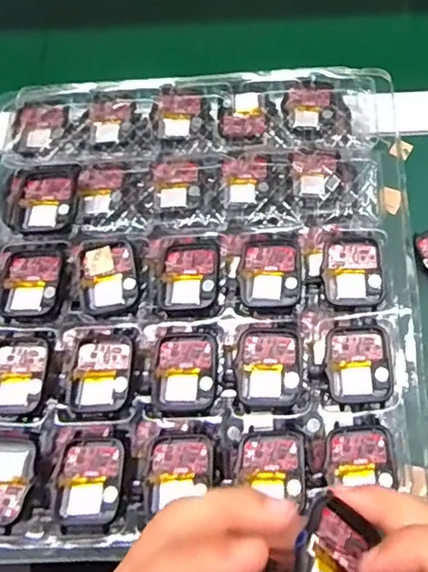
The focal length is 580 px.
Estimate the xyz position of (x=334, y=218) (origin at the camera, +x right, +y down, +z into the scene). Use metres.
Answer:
(0.079, -0.044, 0.364)

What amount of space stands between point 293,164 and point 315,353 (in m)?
0.127

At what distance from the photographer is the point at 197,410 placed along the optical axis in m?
0.354

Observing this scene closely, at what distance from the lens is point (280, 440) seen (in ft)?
1.119

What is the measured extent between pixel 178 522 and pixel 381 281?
177 mm

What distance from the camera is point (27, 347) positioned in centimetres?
38.2

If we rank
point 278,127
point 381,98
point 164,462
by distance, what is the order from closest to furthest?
1. point 164,462
2. point 278,127
3. point 381,98

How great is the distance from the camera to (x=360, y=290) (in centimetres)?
34.7

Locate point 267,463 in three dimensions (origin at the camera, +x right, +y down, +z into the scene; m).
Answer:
(0.032, 0.095, 0.336)

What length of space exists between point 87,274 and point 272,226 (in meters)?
0.118

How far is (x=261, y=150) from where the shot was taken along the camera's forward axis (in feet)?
1.286

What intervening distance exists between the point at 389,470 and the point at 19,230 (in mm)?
272

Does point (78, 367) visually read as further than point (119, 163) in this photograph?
No

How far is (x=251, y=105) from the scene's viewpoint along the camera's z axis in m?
0.406

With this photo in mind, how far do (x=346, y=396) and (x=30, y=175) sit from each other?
10.04 inches

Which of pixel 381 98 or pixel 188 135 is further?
pixel 381 98

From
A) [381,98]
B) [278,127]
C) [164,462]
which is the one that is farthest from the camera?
[381,98]

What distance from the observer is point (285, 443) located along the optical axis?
339mm

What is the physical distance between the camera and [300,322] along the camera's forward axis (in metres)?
0.353

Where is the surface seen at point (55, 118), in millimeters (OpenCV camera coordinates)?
(-112, -124, 432)

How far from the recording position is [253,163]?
1.285ft

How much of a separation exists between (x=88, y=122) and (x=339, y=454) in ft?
0.920
